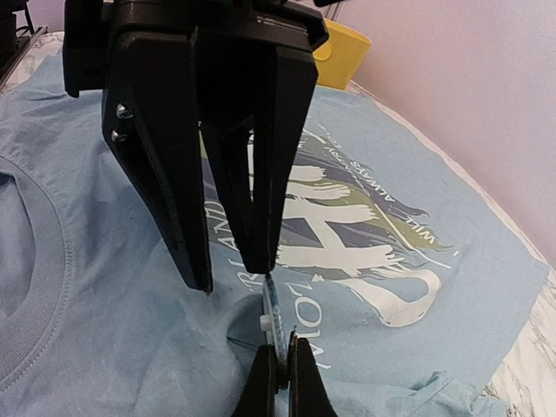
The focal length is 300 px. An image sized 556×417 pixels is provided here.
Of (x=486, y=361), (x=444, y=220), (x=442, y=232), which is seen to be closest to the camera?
(x=486, y=361)

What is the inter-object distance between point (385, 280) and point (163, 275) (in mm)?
139

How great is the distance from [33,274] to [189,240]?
10.7 centimetres

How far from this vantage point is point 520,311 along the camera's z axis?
231 millimetres

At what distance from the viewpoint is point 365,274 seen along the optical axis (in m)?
0.203

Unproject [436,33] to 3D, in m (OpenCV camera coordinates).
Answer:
(0.362, -0.378, 0.511)

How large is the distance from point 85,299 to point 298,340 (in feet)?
0.348

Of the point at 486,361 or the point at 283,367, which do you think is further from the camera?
the point at 486,361

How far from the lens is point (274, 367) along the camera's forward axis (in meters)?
0.080

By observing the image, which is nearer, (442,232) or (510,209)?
(442,232)

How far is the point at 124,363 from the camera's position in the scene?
0.362ft

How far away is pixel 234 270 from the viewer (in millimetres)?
154

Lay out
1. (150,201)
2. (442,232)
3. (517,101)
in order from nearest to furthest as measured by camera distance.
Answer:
(150,201)
(442,232)
(517,101)

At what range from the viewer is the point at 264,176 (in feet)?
0.324

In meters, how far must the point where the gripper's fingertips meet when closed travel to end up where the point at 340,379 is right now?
0.069

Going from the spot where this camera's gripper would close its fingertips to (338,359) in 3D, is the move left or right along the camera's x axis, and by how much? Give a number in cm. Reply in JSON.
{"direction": "right", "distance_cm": 3.6}

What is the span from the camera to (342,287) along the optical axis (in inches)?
6.08

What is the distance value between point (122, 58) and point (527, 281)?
0.449 m

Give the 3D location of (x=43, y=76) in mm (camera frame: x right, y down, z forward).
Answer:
(-278, -160, 269)

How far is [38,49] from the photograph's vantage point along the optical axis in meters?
0.343

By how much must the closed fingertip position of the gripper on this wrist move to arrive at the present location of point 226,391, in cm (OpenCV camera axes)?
(-1.8, 1.9, 0.5)

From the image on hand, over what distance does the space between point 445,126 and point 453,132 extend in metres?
0.025

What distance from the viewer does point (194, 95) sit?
0.252 feet

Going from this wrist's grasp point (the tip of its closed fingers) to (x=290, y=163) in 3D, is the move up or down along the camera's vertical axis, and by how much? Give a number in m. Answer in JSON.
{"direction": "up", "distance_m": 0.066}

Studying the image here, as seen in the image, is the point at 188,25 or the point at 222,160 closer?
the point at 188,25

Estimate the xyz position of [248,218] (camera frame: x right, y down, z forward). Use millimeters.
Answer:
(-9, 5, 116)

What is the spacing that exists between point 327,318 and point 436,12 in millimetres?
688
